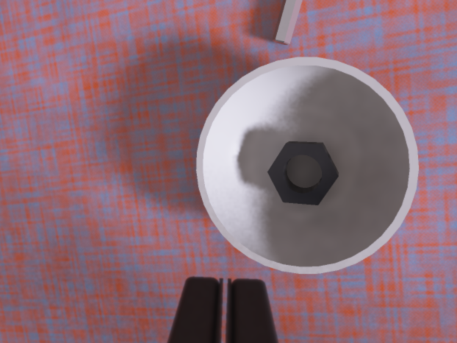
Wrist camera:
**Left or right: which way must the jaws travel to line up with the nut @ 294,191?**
right

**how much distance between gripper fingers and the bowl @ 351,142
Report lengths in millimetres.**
107 millimetres

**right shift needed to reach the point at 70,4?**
nope

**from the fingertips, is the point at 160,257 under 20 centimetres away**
yep

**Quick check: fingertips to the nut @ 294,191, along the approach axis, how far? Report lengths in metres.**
0.081 metres

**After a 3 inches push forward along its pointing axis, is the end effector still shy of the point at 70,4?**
yep

